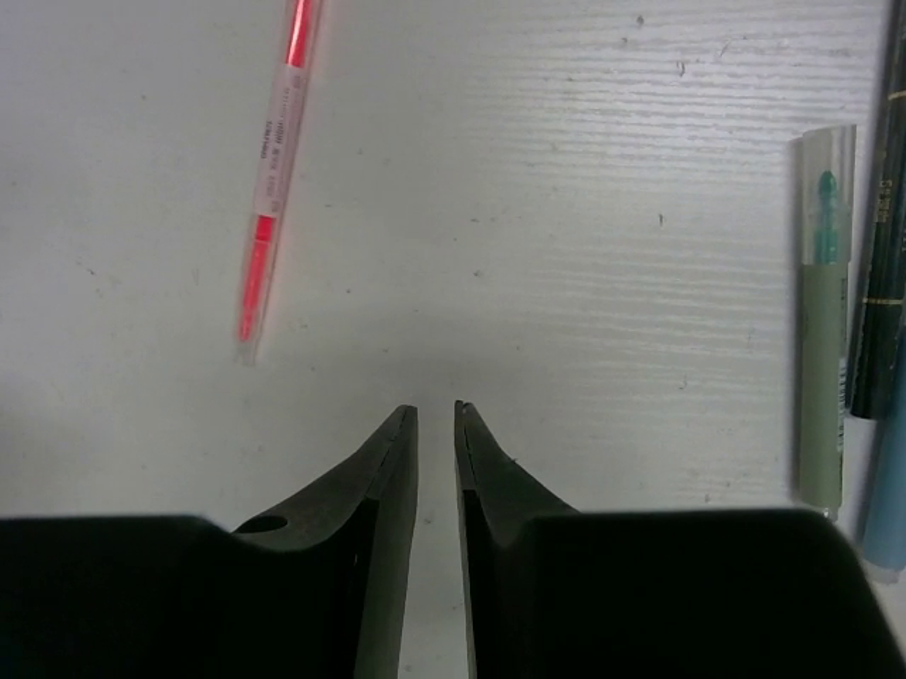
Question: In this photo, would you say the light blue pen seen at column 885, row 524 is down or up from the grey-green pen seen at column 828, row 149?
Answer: down

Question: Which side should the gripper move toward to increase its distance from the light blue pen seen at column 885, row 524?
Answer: left

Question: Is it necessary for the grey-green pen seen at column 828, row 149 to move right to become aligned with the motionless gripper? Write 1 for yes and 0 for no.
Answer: 0

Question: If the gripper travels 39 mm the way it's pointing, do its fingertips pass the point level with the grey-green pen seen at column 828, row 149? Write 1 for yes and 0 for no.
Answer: 0

